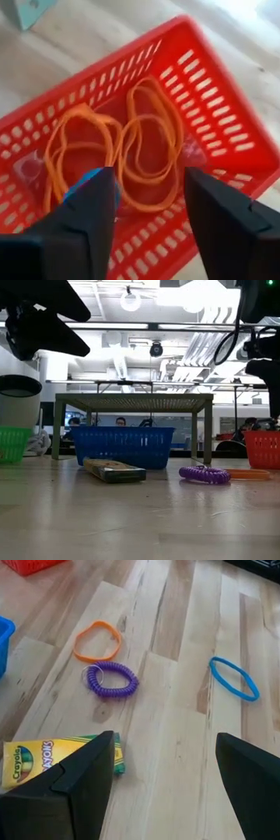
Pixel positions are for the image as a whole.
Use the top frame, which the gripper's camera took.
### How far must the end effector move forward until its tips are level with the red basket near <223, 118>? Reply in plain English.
Depth-wise, along the approach, the red basket near <223, 118> lies in front of the fingers by 7.5 cm.

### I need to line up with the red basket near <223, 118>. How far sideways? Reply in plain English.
Laterally, the red basket near <223, 118> lies away from the gripper tips by 5.2 cm to the right.

